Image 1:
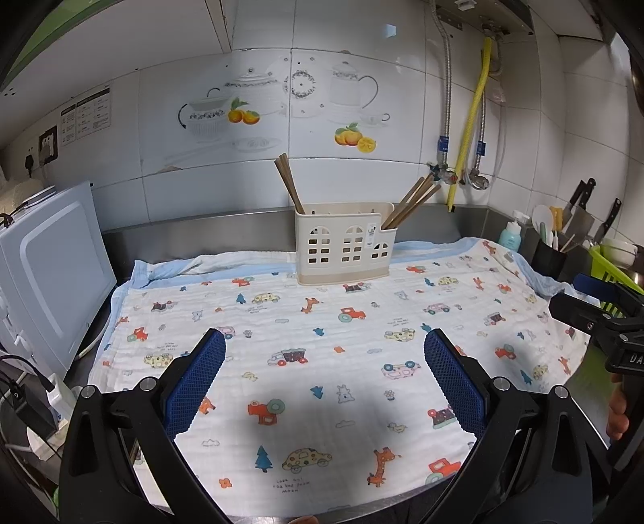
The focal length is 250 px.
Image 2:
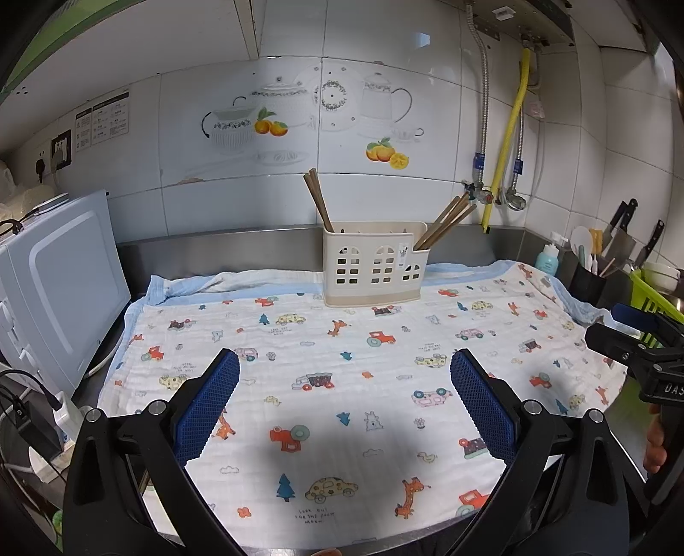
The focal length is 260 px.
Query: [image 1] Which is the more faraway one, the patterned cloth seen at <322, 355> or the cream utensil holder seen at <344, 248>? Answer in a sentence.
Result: The cream utensil holder lies farther out.
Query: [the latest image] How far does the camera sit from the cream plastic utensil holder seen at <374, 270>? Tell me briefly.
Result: 0.455 meters.
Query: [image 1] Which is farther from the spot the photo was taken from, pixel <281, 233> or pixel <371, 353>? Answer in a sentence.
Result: Pixel <281, 233> lies farther out.
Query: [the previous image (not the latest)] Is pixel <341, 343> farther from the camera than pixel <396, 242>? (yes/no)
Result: no
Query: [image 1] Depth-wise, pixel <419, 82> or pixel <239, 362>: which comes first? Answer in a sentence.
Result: Pixel <239, 362> sits closer.
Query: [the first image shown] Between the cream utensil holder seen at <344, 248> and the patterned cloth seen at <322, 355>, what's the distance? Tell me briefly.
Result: Roughly 0.200 meters in a straight line.
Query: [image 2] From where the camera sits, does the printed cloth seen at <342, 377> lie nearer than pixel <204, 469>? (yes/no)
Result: no
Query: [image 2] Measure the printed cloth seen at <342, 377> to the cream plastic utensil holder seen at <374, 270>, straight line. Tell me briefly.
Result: Approximately 0.197 meters.
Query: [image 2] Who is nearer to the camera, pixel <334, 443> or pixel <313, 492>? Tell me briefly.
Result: Pixel <313, 492>, it seems.
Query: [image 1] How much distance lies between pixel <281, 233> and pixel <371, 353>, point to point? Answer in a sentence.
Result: My estimate is 0.321 meters.
